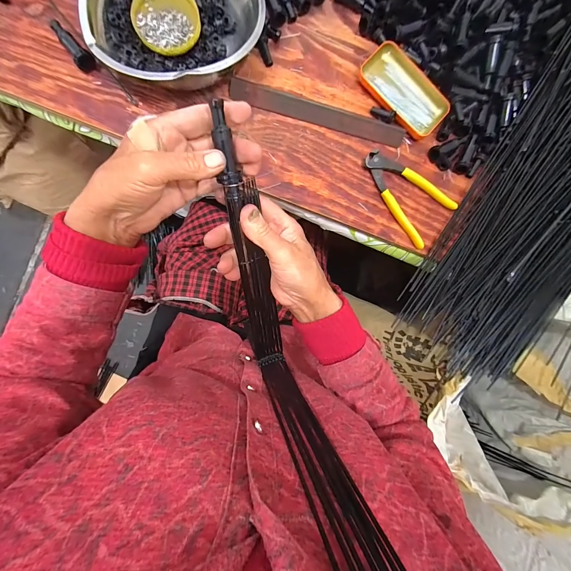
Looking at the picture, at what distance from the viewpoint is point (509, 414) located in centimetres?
62.3

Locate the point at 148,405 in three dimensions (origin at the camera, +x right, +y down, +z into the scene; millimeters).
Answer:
(-99, 87, 202)

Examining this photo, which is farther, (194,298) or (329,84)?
(194,298)

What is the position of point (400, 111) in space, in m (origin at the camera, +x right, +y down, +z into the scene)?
(0.183, -0.277, 0.444)

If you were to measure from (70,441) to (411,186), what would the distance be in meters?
0.500

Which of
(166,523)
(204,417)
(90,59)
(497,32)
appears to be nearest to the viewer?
(166,523)

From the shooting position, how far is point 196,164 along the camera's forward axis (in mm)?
228

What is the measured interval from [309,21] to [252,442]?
573 millimetres

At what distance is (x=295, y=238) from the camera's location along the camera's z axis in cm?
28.7

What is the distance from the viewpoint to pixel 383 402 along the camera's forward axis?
1.048 feet

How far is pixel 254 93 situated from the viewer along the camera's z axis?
402mm

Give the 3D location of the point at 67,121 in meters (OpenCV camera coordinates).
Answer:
(-0.319, -0.240, 0.407)

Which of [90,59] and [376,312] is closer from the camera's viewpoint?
[90,59]

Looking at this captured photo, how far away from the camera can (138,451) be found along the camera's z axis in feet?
0.563

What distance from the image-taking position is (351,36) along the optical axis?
44.2 centimetres

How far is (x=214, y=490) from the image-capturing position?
0.160 metres

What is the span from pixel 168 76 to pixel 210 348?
353mm

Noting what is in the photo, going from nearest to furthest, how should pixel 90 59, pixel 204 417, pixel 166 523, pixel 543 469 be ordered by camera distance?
pixel 166 523, pixel 204 417, pixel 90 59, pixel 543 469

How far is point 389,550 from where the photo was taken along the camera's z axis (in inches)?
5.59

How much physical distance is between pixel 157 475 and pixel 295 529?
85 mm

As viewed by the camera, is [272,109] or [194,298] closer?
[272,109]

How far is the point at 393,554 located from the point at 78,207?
0.309m

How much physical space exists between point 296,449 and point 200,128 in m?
0.283
